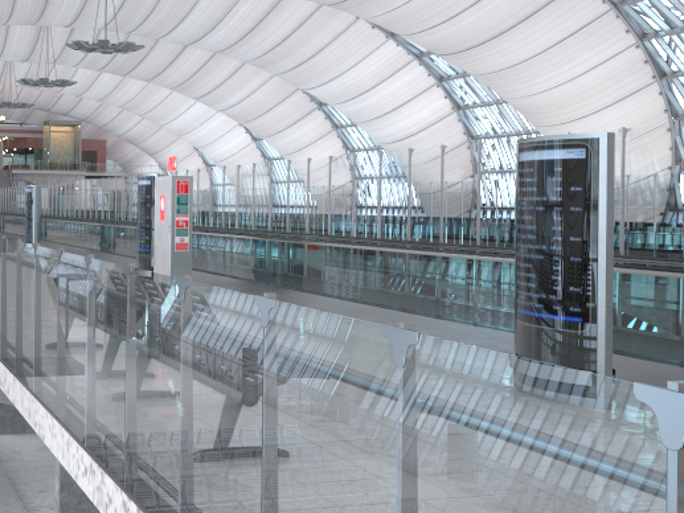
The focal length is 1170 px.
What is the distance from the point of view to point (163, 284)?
4.86m

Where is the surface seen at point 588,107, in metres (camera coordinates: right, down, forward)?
(11.54, -7.03, 55.86)

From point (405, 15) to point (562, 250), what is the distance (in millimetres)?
46752

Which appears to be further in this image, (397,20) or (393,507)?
(397,20)

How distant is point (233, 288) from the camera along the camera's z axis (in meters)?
18.9

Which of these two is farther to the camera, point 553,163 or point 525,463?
point 553,163

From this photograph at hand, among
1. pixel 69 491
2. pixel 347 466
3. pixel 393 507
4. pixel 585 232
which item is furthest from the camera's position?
pixel 69 491

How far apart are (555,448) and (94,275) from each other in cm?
433

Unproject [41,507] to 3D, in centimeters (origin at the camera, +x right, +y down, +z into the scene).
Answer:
(-637, 532, 2479)

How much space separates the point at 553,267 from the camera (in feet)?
27.6

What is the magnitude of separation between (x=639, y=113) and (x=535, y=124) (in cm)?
617

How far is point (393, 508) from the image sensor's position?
2.85m

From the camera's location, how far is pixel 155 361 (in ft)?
16.3

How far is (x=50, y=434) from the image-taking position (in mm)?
7566

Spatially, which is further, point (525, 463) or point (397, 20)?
point (397, 20)

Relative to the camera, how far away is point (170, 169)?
18.6 meters

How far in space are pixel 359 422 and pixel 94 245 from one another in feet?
90.4

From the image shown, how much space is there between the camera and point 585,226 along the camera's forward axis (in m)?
8.18

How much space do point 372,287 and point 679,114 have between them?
43.5 meters

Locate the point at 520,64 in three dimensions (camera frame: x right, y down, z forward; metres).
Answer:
(8.28, -8.97, 54.91)

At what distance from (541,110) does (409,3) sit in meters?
9.40

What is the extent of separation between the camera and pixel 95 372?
6151 millimetres

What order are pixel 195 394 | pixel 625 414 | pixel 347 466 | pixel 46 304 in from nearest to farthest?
pixel 625 414
pixel 347 466
pixel 195 394
pixel 46 304
